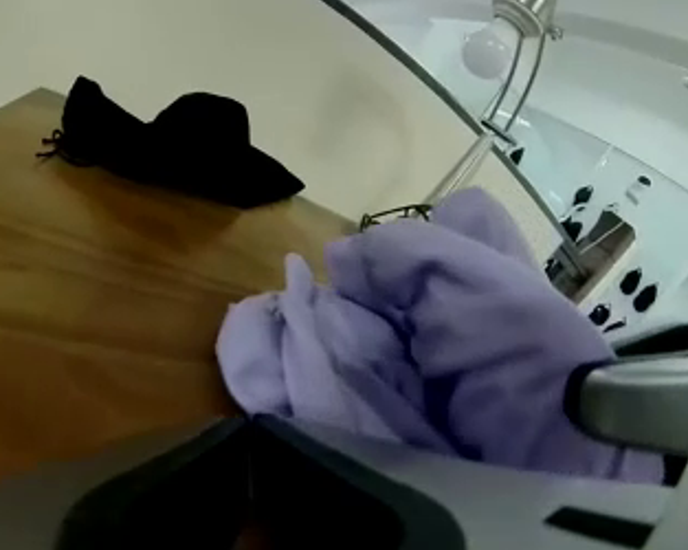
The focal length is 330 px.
Which one's nearer, the spot at column 154, row 309 or the spot at column 456, row 89?
The spot at column 154, row 309.
Which would the camera see as farther away: the spot at column 62, row 432 or the spot at column 203, row 240?
The spot at column 203, row 240.
Measure the spot at column 203, row 240 to the spot at column 62, row 432, straight line.
0.185m.
